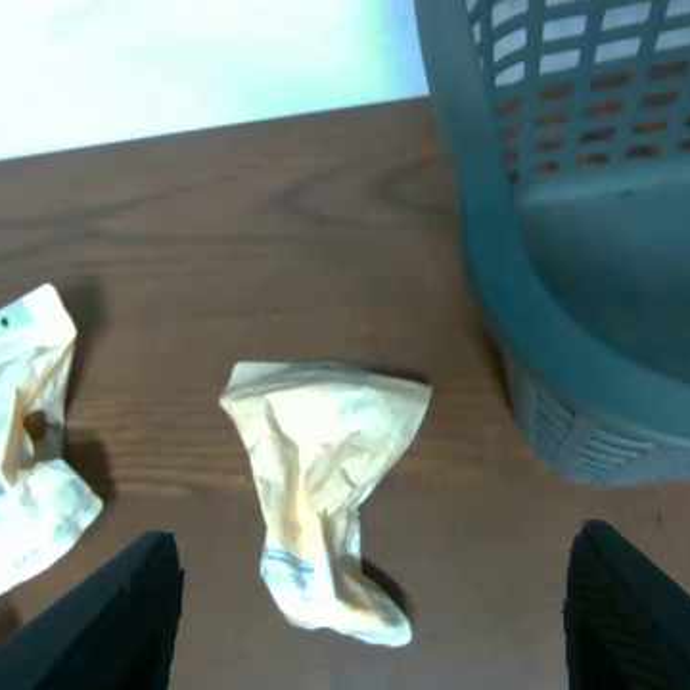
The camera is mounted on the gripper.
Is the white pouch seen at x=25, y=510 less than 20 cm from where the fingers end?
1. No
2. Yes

1. No

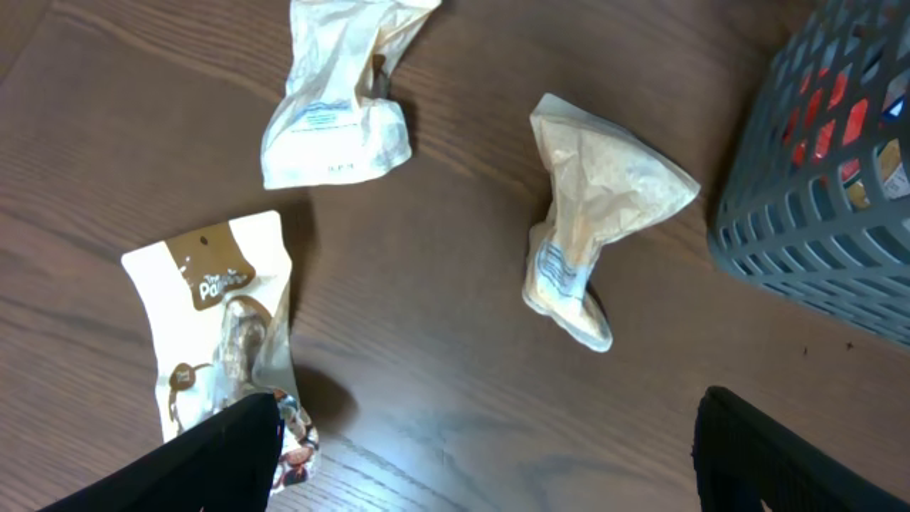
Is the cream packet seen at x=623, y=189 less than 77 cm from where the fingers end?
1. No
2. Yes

2. Yes

